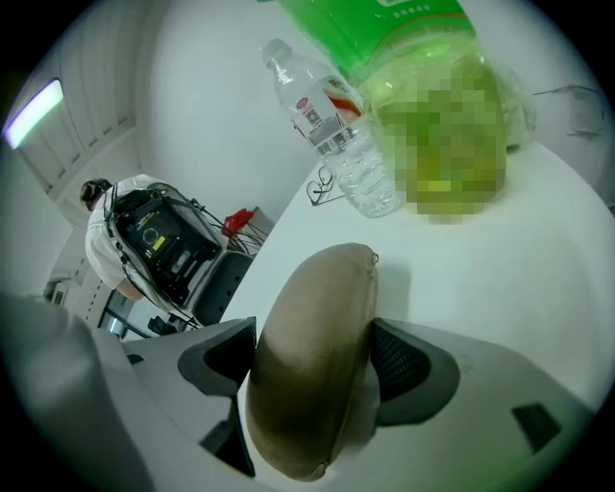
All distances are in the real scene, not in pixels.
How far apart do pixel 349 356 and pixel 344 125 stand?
0.571 feet

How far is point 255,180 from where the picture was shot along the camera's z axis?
1160mm

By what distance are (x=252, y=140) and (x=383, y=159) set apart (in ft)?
3.67

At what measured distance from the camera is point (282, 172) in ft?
3.38

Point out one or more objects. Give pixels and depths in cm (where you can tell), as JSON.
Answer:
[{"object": "case", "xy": [322, 308], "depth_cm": 7.3}, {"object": "clear water bottle", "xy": [341, 135]}]

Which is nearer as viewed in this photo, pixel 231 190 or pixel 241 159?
pixel 241 159

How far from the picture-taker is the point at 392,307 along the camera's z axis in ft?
0.36

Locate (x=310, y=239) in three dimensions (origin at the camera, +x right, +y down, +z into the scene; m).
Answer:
(0.002, -0.016, 0.257)

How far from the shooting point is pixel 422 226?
0.13m

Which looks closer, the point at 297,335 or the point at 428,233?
the point at 297,335

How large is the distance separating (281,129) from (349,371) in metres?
1.08

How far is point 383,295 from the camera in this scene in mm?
121

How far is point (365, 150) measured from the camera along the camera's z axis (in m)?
0.12

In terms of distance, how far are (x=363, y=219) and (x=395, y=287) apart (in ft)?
0.36

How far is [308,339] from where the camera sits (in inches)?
2.59

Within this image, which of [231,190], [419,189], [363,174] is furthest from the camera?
[231,190]

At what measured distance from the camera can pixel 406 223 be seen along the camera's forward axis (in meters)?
0.14

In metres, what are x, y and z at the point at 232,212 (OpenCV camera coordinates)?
(-0.996, -0.457, 1.691)
